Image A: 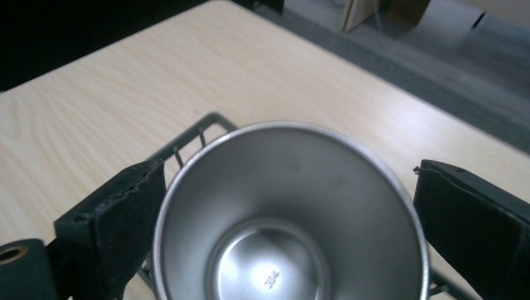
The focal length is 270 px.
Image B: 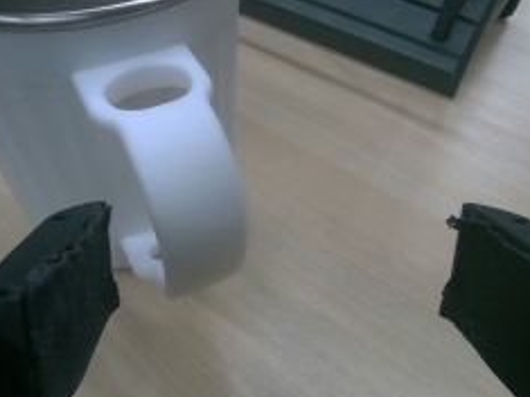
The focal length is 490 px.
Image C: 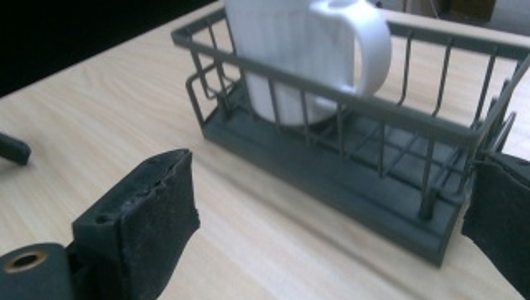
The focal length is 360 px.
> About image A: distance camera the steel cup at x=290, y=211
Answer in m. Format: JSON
{"result_m": 0.11}
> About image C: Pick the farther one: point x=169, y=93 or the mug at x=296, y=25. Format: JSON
{"result": "point x=169, y=93"}
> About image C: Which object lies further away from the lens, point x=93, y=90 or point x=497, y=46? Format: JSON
{"result": "point x=93, y=90"}
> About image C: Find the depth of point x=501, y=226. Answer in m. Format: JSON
{"result_m": 0.08}
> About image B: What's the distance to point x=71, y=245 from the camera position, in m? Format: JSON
{"result_m": 0.08}
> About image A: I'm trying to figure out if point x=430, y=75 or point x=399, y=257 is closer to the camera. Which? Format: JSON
{"result": "point x=399, y=257"}
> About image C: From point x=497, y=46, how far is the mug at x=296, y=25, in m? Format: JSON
{"result_m": 0.13}
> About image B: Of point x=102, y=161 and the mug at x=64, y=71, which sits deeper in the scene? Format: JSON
{"result": "point x=102, y=161"}
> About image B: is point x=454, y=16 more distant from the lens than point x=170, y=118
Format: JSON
{"result": true}
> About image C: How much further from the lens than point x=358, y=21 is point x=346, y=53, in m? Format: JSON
{"result_m": 0.05}
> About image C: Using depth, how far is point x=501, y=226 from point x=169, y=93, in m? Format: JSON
{"result_m": 0.38}
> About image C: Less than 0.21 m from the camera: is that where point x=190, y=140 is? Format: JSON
{"result": false}
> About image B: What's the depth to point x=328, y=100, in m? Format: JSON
{"result_m": 0.24}
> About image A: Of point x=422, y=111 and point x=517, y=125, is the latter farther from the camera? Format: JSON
{"result": true}
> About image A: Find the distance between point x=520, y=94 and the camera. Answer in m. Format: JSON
{"result_m": 1.31}
